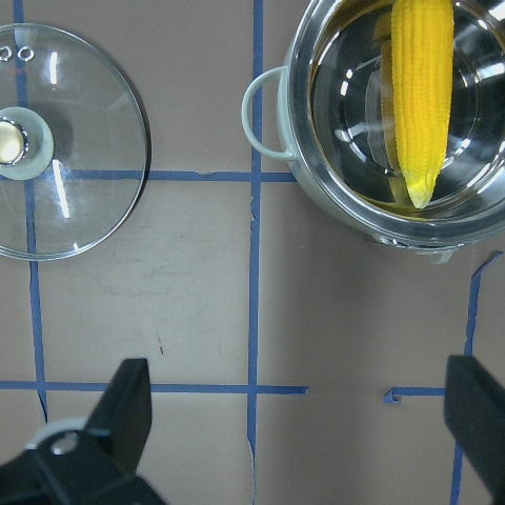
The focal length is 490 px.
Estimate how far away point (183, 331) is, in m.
0.541
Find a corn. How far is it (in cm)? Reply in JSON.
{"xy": [422, 31], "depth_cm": 39.5}
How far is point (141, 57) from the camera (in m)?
0.492
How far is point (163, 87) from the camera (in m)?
0.497
